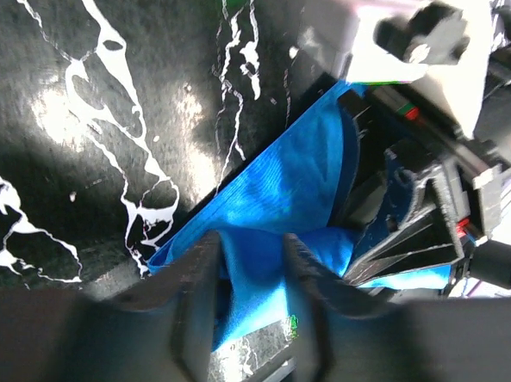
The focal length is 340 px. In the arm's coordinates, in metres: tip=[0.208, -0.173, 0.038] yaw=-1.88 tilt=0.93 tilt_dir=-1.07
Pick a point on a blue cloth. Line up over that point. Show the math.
Blue cloth: pixel (283, 194)
Spot straight below the gripper: (215, 223)
Error right in the image ≈ 0.043 m
Error up in the image ≈ 0.009 m
Image right, in the arm's axes = (cos(yaw), sin(yaw)) = (cos(-1.88), sin(-1.88)) = (-0.304, -0.953)
Image up, in the arm's axes = (-sin(yaw), cos(yaw)) = (0.953, -0.304)
Move = error right × image right + error up × image up = 0.043 × (-0.304, -0.953) + 0.009 × (0.953, -0.304) = (-0.004, -0.044) m
Goal = tip + move = (0.208, -0.173) + (-0.004, -0.044) = (0.204, -0.217) m
Length of the move = √((-0.004)² + (-0.044)²) = 0.044 m
Lined up already (within 0.02 m)? 0.044 ≥ 0.02, so no
